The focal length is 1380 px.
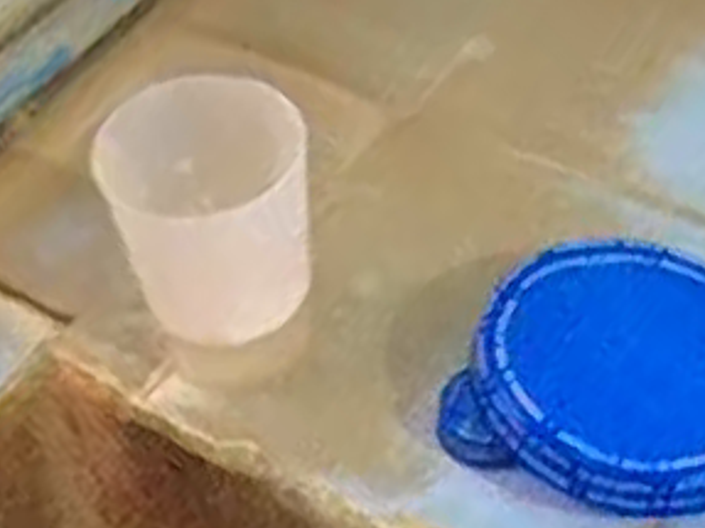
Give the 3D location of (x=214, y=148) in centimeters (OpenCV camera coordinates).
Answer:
(-5.3, -4.4, 53.0)

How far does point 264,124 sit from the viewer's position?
1.691 ft

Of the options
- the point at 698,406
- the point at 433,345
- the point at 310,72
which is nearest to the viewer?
the point at 698,406

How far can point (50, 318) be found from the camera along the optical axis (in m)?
0.598

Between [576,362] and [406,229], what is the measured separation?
0.139 m

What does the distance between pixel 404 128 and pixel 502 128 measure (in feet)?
0.155

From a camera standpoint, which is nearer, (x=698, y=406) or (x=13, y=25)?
(x=698, y=406)

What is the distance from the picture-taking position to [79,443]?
61.3 centimetres

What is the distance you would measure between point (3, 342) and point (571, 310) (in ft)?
0.795

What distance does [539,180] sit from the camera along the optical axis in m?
0.632

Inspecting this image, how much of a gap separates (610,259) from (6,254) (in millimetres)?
272

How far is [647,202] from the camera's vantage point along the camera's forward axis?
0.622 meters

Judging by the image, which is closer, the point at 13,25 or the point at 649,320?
the point at 649,320

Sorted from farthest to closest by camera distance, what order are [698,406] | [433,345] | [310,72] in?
[310,72] → [433,345] → [698,406]

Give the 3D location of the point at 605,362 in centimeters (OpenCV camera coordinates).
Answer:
(9.3, 3.6, 50.7)

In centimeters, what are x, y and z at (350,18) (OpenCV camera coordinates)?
(-0.1, -12.8, 72.1)

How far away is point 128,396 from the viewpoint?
0.565 metres

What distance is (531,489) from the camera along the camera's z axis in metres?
0.499

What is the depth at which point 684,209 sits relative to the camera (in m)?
0.617

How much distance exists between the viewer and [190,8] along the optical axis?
0.740 metres

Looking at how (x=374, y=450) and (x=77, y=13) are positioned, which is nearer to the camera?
(x=374, y=450)

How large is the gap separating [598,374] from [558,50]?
234 millimetres
